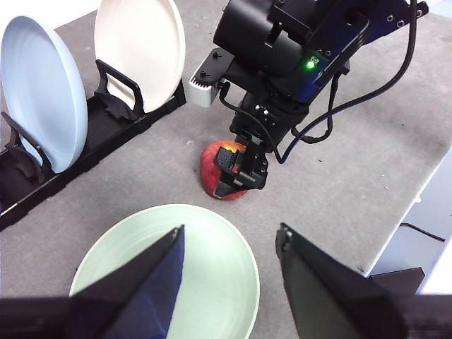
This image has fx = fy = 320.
Is the rack seen at (29, 181) to the right of the robot's fingers?
Options: No | Yes
Answer: No
To reach the rack seen at (29, 181), which way would the green plate seen at (217, 304) need to slide across the image, right or left?
Options: right | left
Answer: left
Will the fingertips go beyond the rack seen at (29, 181) if the gripper is pushed forward 100 mm?
Options: No | Yes
Answer: No
When the rack seen at (29, 181) is moved to the green plate seen at (217, 304), is the motion up or down in the image?
Options: down | up
Answer: down
